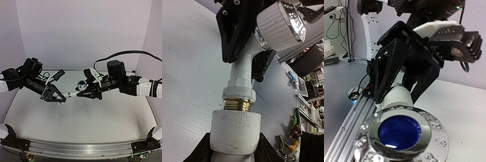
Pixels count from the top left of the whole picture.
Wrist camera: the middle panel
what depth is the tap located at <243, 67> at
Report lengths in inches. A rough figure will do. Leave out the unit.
4
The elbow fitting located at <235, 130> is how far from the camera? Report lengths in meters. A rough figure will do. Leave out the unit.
0.07
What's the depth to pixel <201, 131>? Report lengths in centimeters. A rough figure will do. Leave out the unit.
32
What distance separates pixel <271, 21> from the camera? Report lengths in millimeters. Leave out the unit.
80
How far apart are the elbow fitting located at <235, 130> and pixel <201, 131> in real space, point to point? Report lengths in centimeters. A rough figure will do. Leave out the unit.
31
